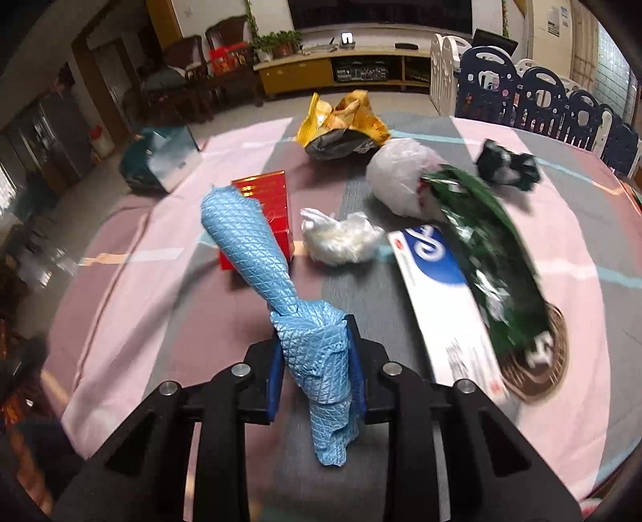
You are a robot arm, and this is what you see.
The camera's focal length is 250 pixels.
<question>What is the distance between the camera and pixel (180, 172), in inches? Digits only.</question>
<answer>12.5</answer>
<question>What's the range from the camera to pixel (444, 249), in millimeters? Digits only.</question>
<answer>156</answer>
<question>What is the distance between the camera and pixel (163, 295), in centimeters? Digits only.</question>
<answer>17.9</answer>
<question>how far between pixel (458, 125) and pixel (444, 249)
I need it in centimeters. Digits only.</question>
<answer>29.0</answer>
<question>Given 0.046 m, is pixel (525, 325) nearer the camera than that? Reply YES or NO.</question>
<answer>NO</answer>
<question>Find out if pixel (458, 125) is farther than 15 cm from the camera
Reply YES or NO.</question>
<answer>YES</answer>
